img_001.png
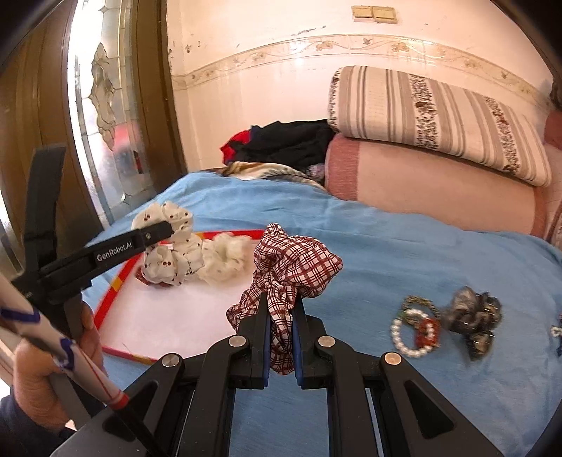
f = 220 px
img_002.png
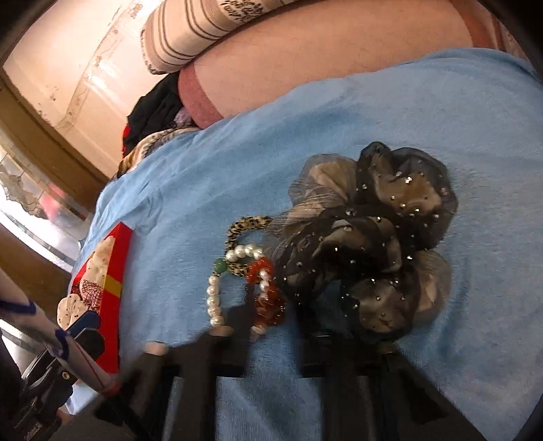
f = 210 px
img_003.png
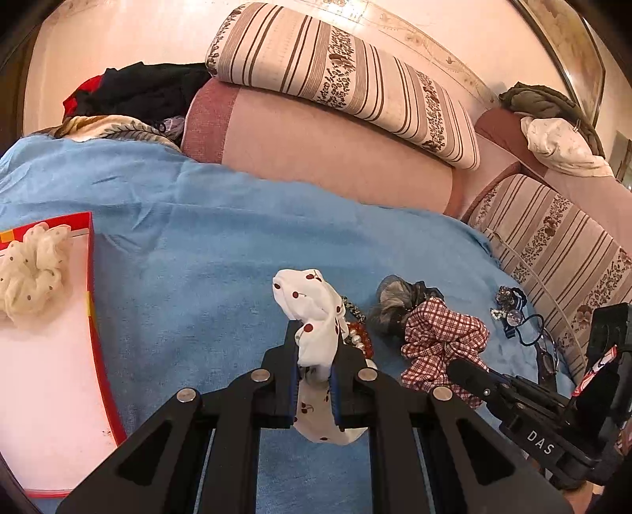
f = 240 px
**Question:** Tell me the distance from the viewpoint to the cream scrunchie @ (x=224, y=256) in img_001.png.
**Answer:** About 34 centimetres.

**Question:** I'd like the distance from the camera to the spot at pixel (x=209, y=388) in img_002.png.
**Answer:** About 4 centimetres.

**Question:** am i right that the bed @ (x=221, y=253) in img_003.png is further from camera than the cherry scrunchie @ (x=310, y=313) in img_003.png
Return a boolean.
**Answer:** True

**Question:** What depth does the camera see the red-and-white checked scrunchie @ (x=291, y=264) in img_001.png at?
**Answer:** About 12 centimetres.

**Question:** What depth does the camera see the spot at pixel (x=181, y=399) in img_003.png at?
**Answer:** About 6 centimetres.

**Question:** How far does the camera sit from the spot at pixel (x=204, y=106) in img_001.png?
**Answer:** About 95 centimetres.

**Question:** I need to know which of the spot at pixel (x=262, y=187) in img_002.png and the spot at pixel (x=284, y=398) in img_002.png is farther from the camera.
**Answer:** The spot at pixel (x=262, y=187) in img_002.png.

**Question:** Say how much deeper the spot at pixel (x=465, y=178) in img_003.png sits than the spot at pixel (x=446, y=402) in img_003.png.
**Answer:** About 59 centimetres.

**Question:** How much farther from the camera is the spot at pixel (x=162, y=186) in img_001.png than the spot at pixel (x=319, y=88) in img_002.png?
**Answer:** 75 centimetres.

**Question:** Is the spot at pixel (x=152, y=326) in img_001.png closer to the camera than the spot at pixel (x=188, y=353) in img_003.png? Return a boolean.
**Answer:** False

